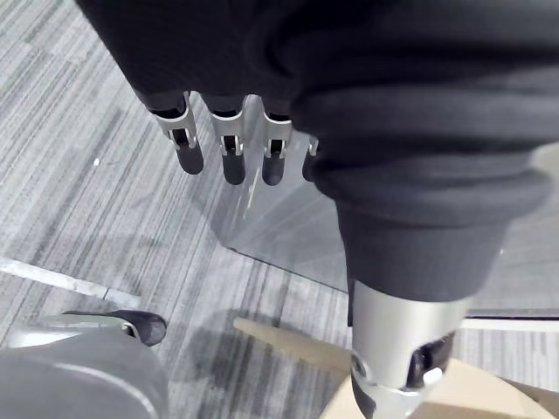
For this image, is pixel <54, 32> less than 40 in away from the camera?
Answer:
yes
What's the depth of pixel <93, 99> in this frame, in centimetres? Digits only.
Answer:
57.1
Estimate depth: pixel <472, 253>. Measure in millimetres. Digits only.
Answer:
55
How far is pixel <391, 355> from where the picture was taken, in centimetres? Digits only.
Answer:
7.1
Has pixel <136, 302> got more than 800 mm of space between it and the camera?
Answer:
no
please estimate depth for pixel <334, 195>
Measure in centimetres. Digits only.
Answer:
6.3
